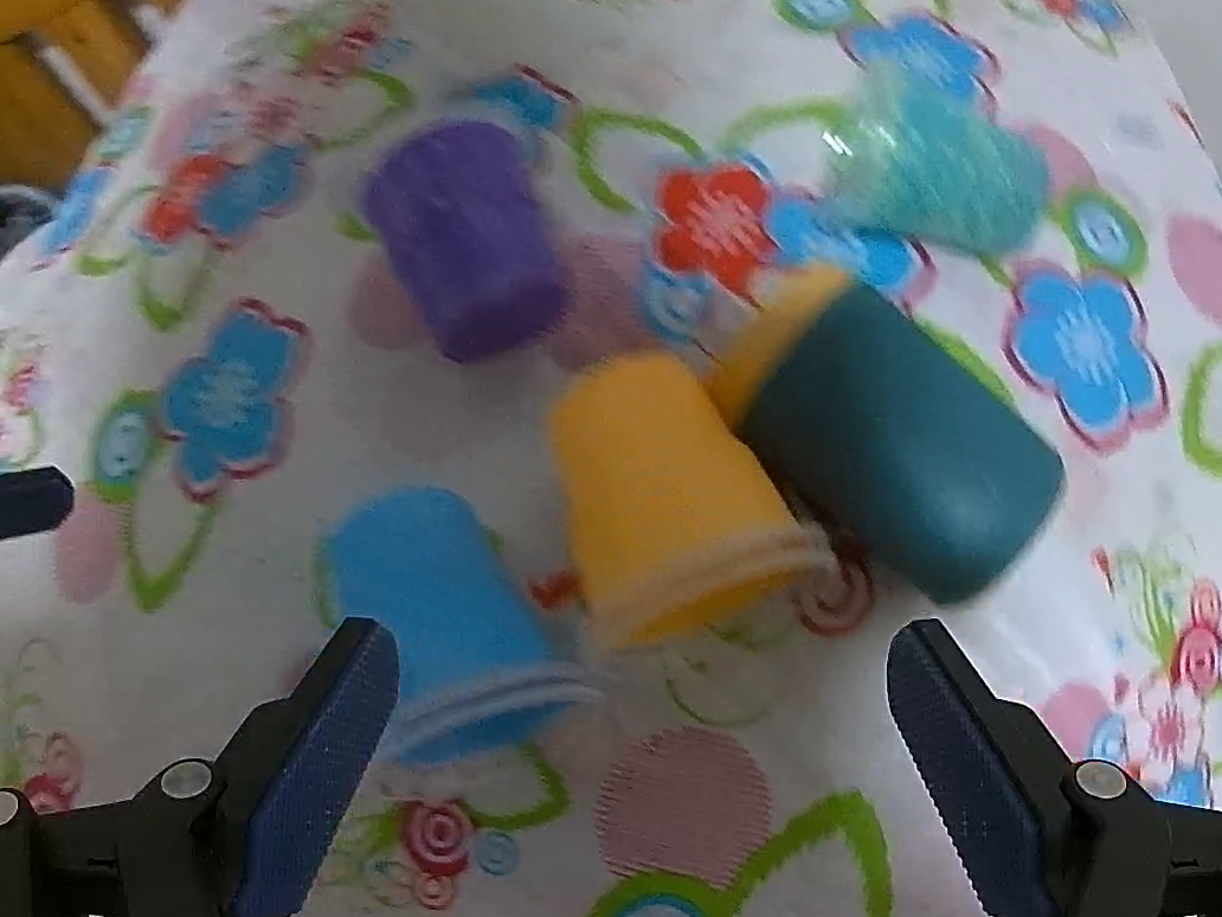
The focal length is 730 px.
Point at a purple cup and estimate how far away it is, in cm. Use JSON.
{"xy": [452, 204], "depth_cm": 24.0}
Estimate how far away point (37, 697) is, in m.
0.247
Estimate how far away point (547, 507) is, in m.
0.261
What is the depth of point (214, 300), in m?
0.314
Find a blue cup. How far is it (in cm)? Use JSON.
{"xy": [412, 563], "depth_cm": 20.1}
